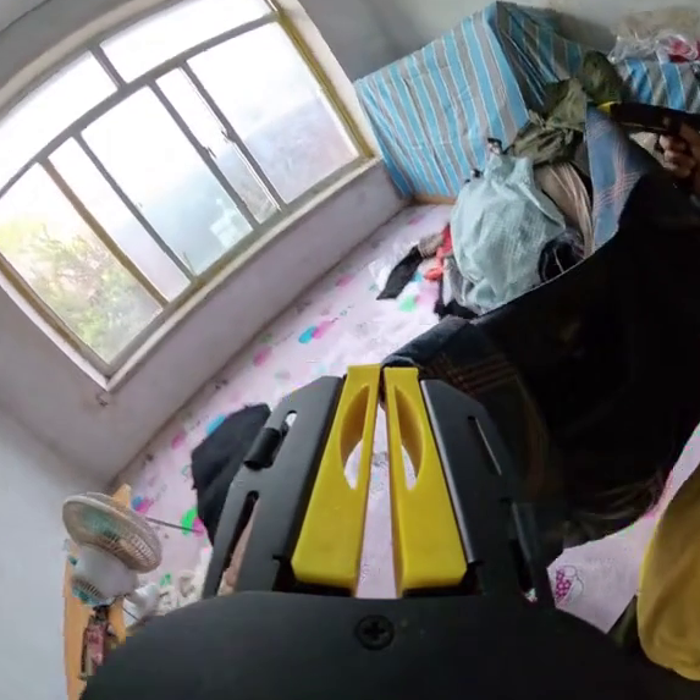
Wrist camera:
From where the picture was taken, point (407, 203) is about 235 cm away.
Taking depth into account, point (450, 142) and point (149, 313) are 202 cm apart.
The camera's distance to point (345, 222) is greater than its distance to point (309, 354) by 51 cm.
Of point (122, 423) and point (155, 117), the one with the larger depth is point (122, 423).
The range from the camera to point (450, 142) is 161 cm.
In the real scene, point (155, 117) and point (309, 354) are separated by 171 cm, point to point.
